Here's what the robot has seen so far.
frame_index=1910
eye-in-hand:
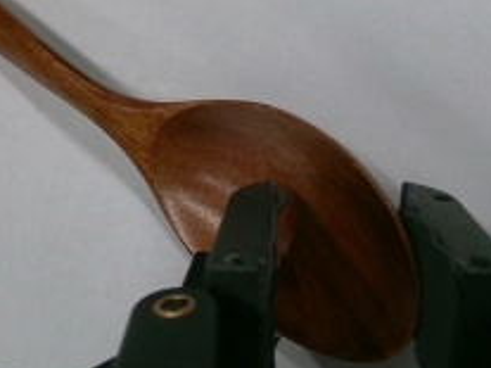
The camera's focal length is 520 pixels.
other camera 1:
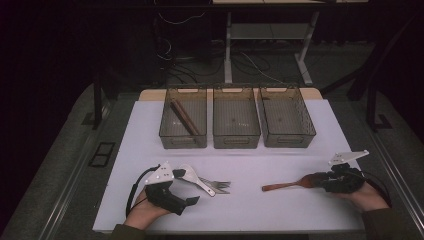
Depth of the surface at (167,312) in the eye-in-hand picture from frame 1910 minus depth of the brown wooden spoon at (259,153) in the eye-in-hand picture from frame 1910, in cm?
-3.0
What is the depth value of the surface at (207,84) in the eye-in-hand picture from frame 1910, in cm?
13.3
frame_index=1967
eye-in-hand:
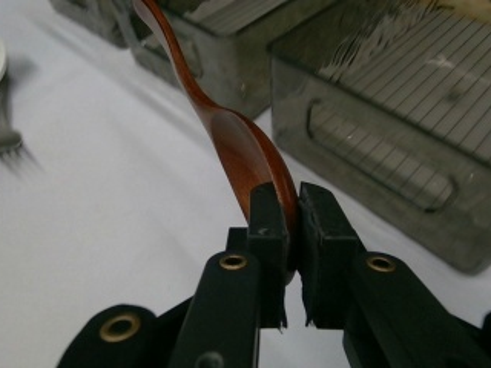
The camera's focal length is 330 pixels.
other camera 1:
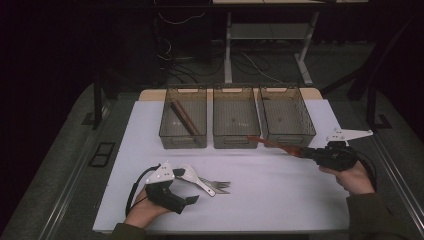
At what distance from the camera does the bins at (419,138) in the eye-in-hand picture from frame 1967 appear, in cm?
14.2
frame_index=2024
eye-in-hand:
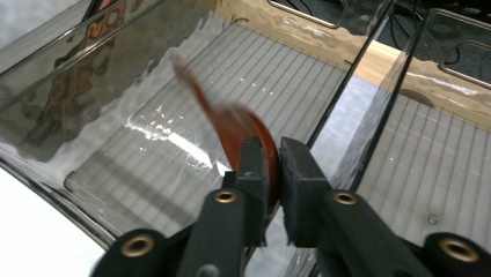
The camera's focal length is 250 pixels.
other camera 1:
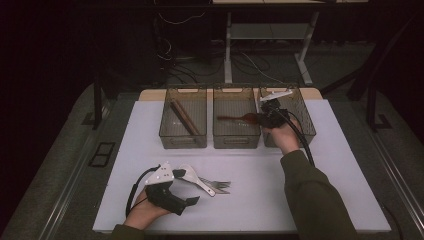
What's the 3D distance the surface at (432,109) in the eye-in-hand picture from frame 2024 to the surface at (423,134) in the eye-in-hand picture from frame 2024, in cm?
3.5
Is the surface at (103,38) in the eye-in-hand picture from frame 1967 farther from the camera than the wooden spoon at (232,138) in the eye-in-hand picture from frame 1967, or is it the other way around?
surface at (103,38) in the eye-in-hand picture from frame 1967
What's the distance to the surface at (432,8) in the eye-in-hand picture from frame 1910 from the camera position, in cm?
12.9
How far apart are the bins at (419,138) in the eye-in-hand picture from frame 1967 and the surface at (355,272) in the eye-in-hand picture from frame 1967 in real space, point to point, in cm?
9.9
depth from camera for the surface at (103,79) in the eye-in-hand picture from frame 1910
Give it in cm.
13.9
